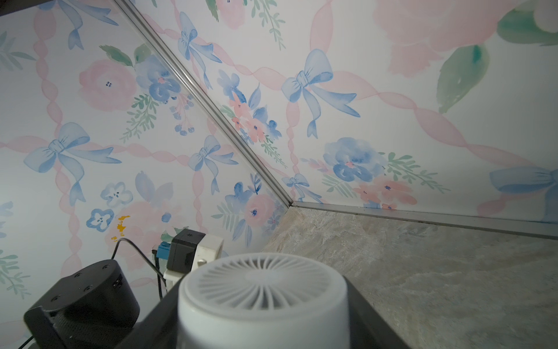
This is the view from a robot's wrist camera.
In this picture, how far from the camera is point <87, 281>?
Answer: roughly 7.8 inches
Distance from camera: which is greater, point <307, 169> or point <454, 304>?
Answer: point <307, 169>
Which one is closer up, point <38, 253> or point <480, 236>?
Answer: point <480, 236>
From the camera, how far is point <316, 120>?
Answer: roughly 18.2 inches
